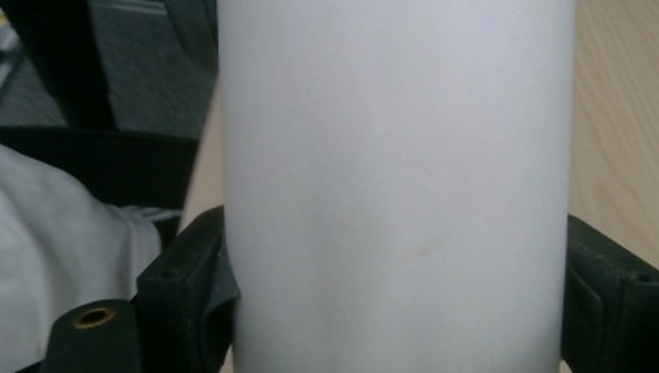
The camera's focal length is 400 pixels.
depth of the spot at pixel column 364, row 366
Give it in millimetres.
Answer: It's roughly 61 millimeters from the lens.
Tell me if the spot at pixel column 415, row 296 is farther away than the spot at pixel column 162, row 193.
Answer: No.
Guess how far the spot at pixel column 263, row 318 is from the lens. Give it in millimetres.
Answer: It's roughly 67 millimeters from the lens.
How far off is the spot at pixel column 202, row 107 from whoever took this picture, in millimetres?
Answer: Roughly 1016 millimeters.
So how far away from us is the spot at pixel column 555, row 35 in this picture, in millimetres?
Answer: That's 62 millimeters.
How far is the spot at pixel column 522, row 124 from the spot at pixel column 555, row 35, in millimetres?
Answer: That's roughly 16 millimeters.
Camera-to-spot at pixel column 522, row 124 range, in millimetres?
Answer: The depth is 60 millimeters.
